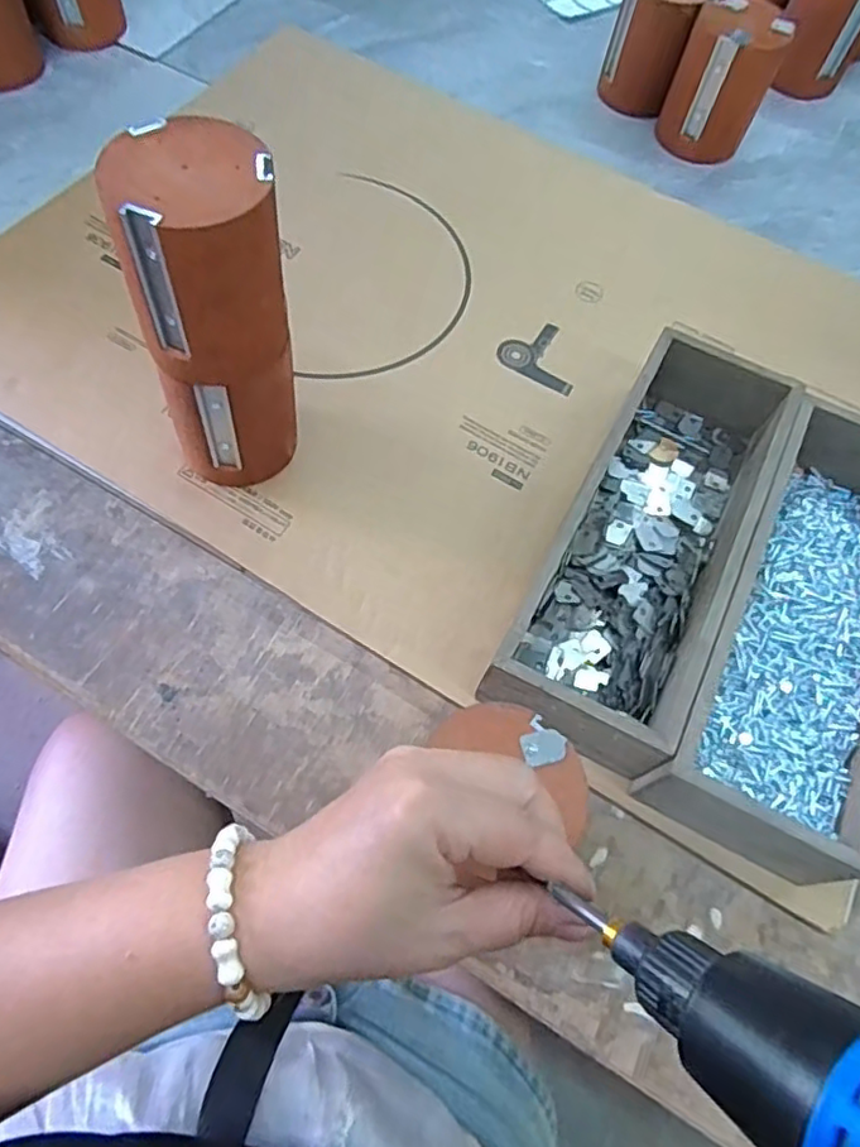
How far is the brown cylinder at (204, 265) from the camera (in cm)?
36.4
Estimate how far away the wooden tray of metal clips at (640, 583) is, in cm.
45.3
